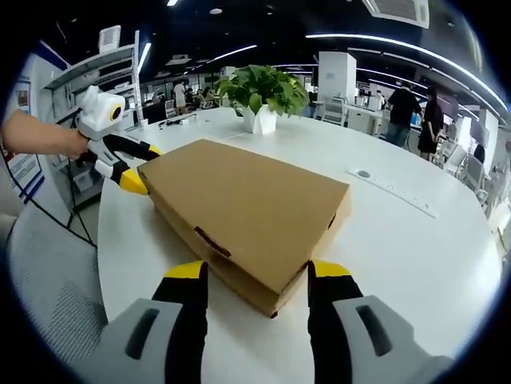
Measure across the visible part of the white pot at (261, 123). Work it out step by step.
Real size ≈ 14.0 cm
Edges: (243, 119), (276, 119)
Apparent size = 276 - 243 = 33 px
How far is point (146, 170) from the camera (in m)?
0.215
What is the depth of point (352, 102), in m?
4.372
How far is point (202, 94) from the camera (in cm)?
522.1
